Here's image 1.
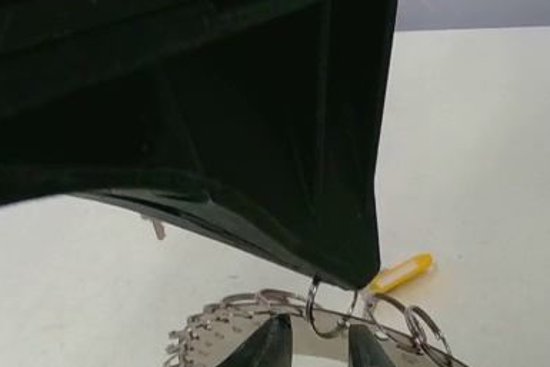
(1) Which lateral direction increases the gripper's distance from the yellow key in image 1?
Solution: Left.
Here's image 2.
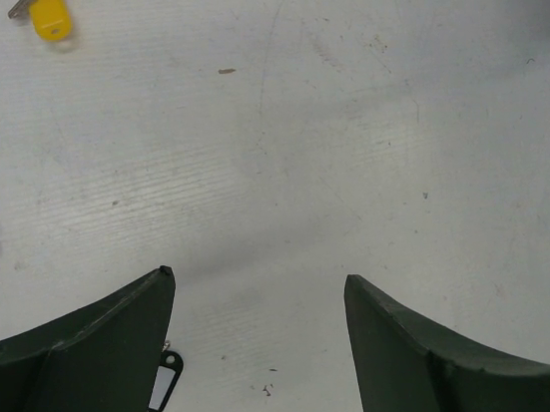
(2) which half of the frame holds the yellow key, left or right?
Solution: Left.
